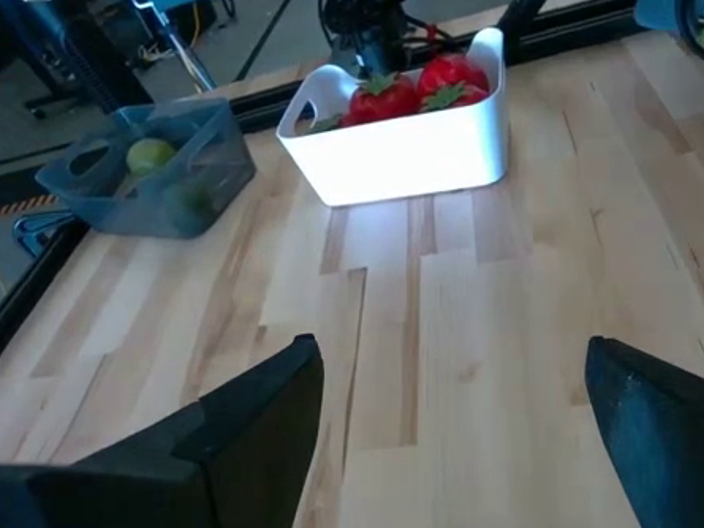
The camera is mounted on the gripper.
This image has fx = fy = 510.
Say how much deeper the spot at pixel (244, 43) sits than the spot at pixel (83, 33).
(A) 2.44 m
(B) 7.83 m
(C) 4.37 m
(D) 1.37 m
A
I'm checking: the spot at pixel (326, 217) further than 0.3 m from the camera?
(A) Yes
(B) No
A
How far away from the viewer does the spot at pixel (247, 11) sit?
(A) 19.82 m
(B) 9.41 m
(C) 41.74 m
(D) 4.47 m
D
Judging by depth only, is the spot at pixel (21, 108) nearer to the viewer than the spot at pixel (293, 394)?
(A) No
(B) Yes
A
